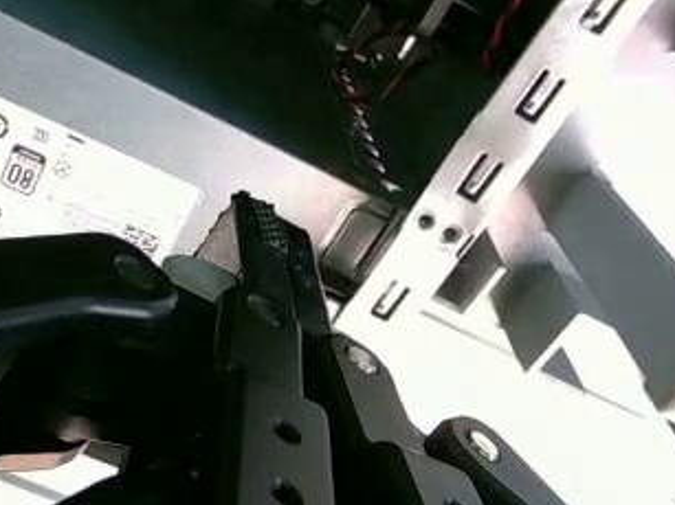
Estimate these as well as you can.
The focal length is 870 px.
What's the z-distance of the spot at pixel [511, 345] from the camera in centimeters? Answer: 44.3 centimetres
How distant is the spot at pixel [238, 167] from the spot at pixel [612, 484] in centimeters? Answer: 36.2 centimetres
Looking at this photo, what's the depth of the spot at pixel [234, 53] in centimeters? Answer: 26.7 centimetres
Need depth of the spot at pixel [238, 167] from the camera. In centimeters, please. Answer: 21.5 centimetres
